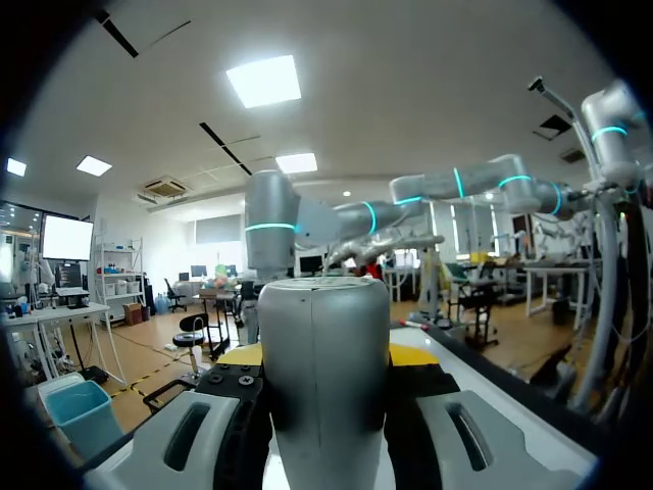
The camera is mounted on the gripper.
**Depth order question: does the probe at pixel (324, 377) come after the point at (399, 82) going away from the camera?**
No.

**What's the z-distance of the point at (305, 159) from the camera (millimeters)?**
Roughly 3142 millimeters.

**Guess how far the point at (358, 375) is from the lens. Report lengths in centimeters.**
Roughly 6.8 centimeters.

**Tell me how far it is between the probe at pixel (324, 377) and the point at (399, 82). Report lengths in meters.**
Roughly 2.321 meters.

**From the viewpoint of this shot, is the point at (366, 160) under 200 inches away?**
Yes.

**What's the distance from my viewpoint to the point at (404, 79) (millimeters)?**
Roughly 1465 millimeters.

